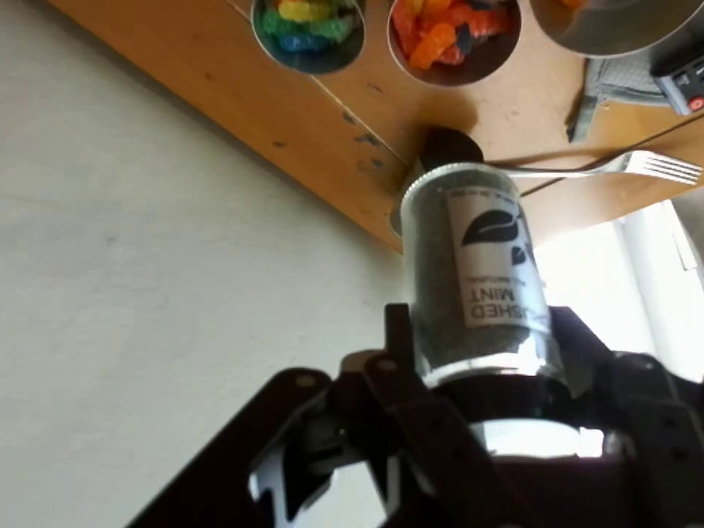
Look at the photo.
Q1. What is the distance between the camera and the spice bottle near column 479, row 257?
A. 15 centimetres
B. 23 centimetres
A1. A.

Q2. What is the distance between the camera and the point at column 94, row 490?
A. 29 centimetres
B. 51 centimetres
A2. A.

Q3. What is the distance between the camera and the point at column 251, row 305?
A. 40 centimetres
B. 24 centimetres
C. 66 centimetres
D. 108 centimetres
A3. A.

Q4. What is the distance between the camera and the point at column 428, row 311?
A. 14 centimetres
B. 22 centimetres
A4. A.

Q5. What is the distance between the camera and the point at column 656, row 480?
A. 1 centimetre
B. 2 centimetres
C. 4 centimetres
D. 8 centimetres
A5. D.

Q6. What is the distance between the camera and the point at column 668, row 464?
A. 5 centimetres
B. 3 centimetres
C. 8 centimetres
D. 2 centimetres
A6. C.

